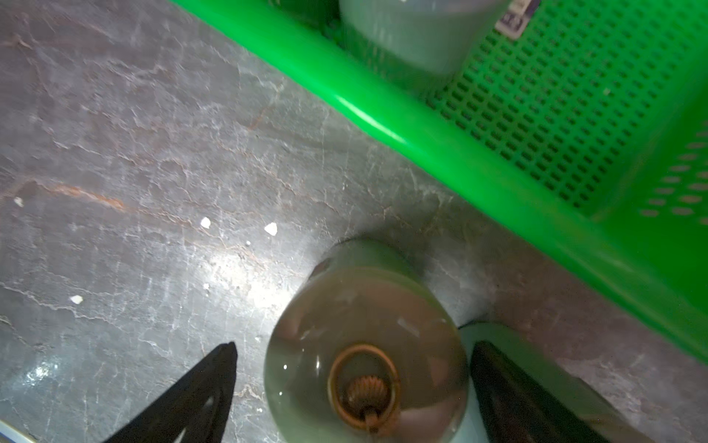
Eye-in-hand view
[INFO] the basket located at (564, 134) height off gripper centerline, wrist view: Up: 6.1cm.
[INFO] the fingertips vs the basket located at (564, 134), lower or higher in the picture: Lower.
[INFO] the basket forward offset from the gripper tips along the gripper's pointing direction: 10.7cm.
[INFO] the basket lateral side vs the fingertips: Right.
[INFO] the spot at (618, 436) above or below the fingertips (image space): Below.
